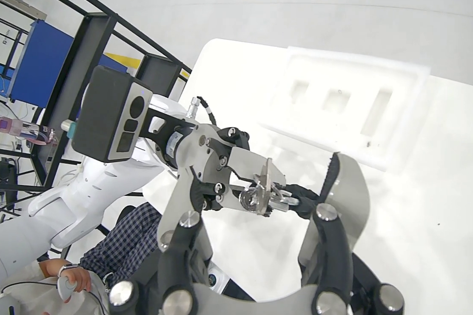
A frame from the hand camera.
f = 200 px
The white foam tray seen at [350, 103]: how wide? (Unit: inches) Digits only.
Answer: 8.2
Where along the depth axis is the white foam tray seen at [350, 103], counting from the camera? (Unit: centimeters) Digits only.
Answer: 41.3
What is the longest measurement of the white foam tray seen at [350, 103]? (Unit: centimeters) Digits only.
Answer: 29.5
